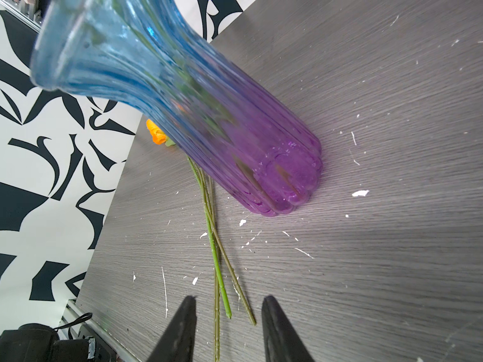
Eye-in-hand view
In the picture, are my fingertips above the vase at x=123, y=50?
No.

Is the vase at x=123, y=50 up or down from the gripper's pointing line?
Up.

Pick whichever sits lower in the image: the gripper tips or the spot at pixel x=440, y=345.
The spot at pixel x=440, y=345.

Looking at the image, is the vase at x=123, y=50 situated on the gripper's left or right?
Left.

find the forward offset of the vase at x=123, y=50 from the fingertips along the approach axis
60 mm.

